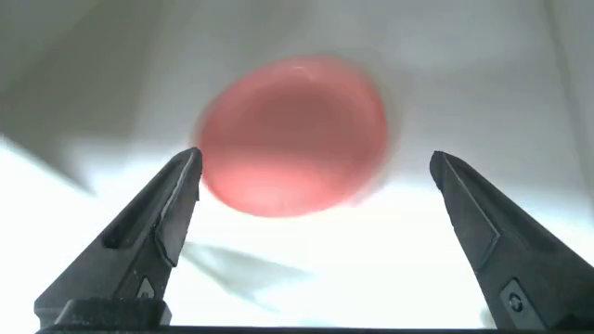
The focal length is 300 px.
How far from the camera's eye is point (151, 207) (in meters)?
0.09

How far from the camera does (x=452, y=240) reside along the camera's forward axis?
227 mm

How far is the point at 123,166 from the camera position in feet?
1.10

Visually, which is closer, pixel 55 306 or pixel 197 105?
pixel 55 306

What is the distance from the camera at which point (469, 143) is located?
0.28m

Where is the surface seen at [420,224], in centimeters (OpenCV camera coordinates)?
(9.9, 4.6, 23.9)

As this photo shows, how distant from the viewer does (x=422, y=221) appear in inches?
9.47

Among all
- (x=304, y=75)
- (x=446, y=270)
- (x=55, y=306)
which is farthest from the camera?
(x=304, y=75)

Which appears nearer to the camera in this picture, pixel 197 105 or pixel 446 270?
pixel 446 270

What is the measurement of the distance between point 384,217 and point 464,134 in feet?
0.38

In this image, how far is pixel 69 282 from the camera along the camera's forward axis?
68 millimetres

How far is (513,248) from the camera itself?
80 mm

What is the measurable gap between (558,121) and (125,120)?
1.512 feet

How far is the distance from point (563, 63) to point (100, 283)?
36.8 centimetres

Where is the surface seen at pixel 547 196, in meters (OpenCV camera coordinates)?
(0.195, 0.023, 0.232)

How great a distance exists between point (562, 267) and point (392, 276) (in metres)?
0.16

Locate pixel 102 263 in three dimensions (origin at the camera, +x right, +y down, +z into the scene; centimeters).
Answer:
(-4.7, 2.3, 7.2)

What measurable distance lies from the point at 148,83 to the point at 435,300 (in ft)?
1.37

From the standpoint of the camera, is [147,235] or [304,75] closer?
[147,235]

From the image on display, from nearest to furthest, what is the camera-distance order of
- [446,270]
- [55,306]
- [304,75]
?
[55,306], [446,270], [304,75]

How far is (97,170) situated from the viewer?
0.34 m

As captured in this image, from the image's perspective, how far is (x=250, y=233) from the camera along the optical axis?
0.26 m

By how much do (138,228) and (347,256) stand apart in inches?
7.01
